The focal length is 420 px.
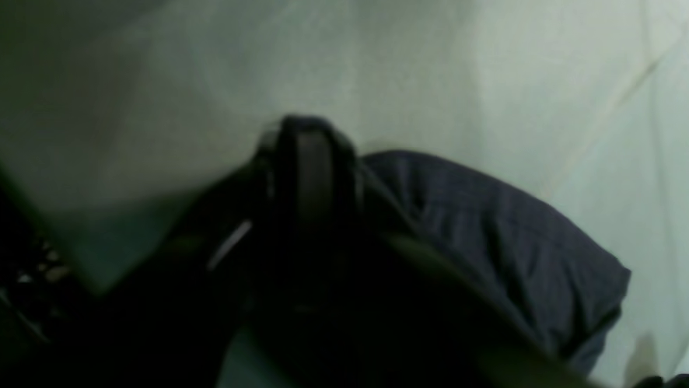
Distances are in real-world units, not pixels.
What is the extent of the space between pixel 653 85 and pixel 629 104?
52 mm

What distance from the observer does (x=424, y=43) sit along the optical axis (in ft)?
0.94

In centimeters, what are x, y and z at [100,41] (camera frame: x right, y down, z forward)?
(-11.1, -6.9, 17.8)

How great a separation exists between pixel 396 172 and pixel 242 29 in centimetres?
12.0

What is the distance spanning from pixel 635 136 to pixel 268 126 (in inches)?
14.35

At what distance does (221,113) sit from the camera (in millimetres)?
208

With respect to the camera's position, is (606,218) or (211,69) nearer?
(211,69)

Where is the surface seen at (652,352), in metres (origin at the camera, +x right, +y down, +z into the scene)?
(0.275, 0.143, 0.416)

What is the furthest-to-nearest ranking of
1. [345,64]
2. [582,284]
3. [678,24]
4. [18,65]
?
[678,24], [582,284], [345,64], [18,65]

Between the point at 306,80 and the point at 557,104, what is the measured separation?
22.6 cm

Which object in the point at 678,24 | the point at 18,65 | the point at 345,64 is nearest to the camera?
the point at 18,65

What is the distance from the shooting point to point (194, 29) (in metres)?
0.20

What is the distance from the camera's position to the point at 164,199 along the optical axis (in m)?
0.19

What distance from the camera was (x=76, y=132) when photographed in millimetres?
172

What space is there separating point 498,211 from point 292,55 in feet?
0.54

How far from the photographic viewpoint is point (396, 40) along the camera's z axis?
0.892 feet

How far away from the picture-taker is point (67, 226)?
0.555 feet

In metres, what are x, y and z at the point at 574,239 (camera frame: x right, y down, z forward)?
(0.178, 0.035, 0.354)

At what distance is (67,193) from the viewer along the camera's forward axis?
0.556ft

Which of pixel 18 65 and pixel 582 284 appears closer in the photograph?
pixel 18 65

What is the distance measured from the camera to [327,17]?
245 millimetres

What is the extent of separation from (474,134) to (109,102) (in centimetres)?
23.3

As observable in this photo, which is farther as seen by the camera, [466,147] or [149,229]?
[466,147]
